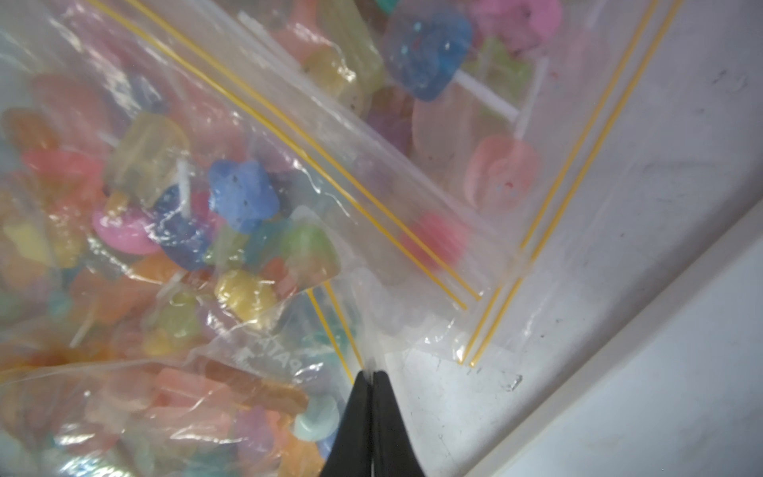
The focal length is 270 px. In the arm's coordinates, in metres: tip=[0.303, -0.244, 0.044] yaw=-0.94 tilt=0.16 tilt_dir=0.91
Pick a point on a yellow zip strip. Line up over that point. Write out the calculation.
Yellow zip strip: at (597, 148)
Where the gripper would land: (379, 338)
Gap right in the picture ≈ 0.070 m
Gap up in the picture ≈ 0.075 m
Picture right, in the arm's axes = (cos(yaw), sin(yaw)) = (cos(-0.94), sin(-0.94)) = (0.590, -0.808)
Picture up, in the arm's axes = (-sin(yaw), cos(yaw)) = (0.808, 0.590)
Move = gap right · picture right + gap up · picture up = 0.070 · (0.590, -0.808) + 0.075 · (0.808, 0.590) = (0.102, -0.012) m
Target = tip + move = (0.303, -0.244) + (0.102, -0.012) = (0.405, -0.256) m
Distance to move = √(0.102² + (-0.012)²) = 0.103 m
Lined up to begin with (within 0.02 m)? 0.103 ≥ 0.02, so no
